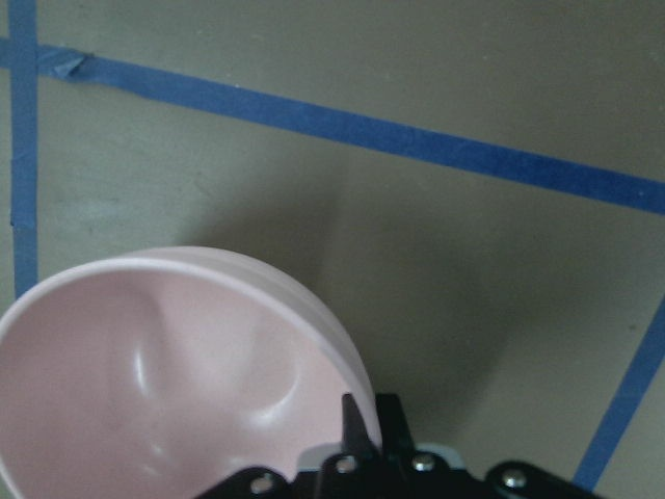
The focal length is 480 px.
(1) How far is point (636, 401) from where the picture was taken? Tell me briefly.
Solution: It's 17.8cm away.
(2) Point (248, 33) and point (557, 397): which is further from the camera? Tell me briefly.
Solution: Point (557, 397) sits farther back.
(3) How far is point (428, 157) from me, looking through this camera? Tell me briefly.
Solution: 15.7cm from the camera.
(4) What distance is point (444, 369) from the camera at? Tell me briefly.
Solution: 18.3cm from the camera.
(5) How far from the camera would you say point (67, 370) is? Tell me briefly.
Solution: I'd say 15.7cm.
